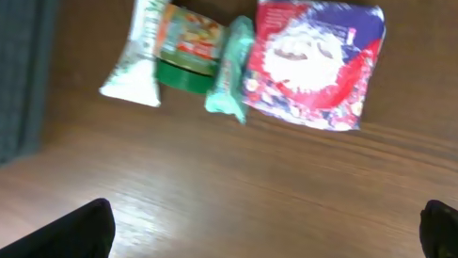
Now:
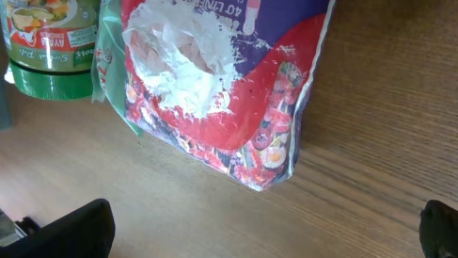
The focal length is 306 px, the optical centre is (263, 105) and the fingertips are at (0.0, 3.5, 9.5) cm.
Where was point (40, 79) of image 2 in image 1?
[179, 75]
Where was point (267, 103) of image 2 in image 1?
[357, 77]
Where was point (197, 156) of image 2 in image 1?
[303, 117]
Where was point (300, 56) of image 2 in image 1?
[373, 55]
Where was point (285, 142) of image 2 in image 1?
[364, 100]
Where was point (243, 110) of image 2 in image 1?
[343, 82]
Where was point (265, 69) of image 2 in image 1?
[357, 60]
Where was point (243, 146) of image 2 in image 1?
[341, 104]
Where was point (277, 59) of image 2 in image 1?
[364, 56]
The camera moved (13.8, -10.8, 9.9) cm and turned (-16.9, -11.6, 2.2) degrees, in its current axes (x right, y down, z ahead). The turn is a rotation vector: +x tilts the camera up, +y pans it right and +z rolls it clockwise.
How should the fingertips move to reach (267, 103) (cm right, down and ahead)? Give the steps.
Match in image 1: (357, 77)
Lens distortion: small
With the camera's turn undone = (357, 77) rotated by (16.9, 11.6, -2.2) degrees = (439, -33)
Disparity in x = 439 - 267 = 172 px
Pixels from centre = 439 - 263 = 176 px
Depth = (focal length · move right - pixels from centre · move ahead) / disparity = (306 · 13.8 - 176 · 9.9) / 172 = (4222.8 - 1742.4) / 172 = 2480.4 / 172 = 14.4 cm
Right of the camera = (x - centre x) · depth / focal length = (267 - 263) · 14.4 / 306 = 0.2 cm
Down from the camera = (y - centre y) · depth / focal length = (103 - 105) · 14.4 / 306 = -0.1 cm
Offset = (right, down, depth) - fingertips = (0.2, -0.1, 14.4) - (0.0, 3.5, 9.5) = (0.2, -3.6, 4.9) cm
Would the fingertips close on that exact spot? no
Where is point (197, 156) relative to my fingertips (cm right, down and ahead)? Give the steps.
Match in image 1: (303, 117)
Lens distortion: small
With the camera's turn undone = (303, 117) rotated by (16.9, 11.6, -2.2) degrees = (370, 20)
Disparity in x = 370 - 197 = 173 px
Pixels from centre = 370 - 263 = 107 px
Depth = (focal length · move right - pixels from centre · move ahead) / disparity = (306 · 13.8 - 107 · 9.9) / 173 = (4222.8 - 1059.3) / 173 = 3163.5 / 173 = 18.3 cm
Right of the camera = (x - centre x) · depth / focal length = (197 - 263) · 18.3 / 306 = -3.9 cm
Down from the camera = (y - centre y) · depth / focal length = (156 - 105) · 18.3 / 306 = 3.1 cm
Offset = (right, down, depth) - fingertips = (-3.9, 3.1, 18.3) - (0.0, 3.5, 9.5) = (-3.9, -0.4, 8.8) cm
Would the fingertips close on that exact spot? no
